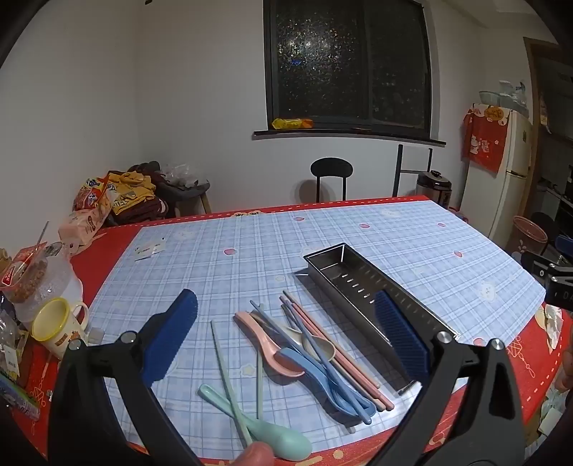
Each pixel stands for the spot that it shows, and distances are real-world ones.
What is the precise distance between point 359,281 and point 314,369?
20.1cm

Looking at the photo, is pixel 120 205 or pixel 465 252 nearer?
pixel 465 252

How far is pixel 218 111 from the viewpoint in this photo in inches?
44.51

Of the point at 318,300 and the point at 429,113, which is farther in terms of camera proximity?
the point at 429,113

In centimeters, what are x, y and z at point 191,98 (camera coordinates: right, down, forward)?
(-56.6, -78.4, 105.5)

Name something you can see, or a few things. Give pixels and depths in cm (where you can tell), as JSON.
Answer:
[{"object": "green spoon", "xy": [272, 441]}, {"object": "empty steel slotted tray", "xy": [362, 287], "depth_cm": 37.1}, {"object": "yellow mug", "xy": [57, 326]}]

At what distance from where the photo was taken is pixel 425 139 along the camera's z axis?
140.1cm

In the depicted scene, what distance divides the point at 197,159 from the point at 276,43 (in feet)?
3.034

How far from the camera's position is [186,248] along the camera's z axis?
0.499 m

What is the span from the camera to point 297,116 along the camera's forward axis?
4.304 feet

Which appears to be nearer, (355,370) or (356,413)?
(356,413)

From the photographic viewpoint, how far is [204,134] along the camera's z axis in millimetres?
1172

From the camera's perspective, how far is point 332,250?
0.417 m

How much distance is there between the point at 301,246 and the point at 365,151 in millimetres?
1172

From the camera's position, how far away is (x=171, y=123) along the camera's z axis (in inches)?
42.99

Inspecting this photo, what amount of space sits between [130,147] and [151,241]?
89.0 cm

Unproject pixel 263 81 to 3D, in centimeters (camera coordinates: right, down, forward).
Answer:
(-13.7, -88.5, 109.2)

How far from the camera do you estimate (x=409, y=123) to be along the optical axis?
1.472 m
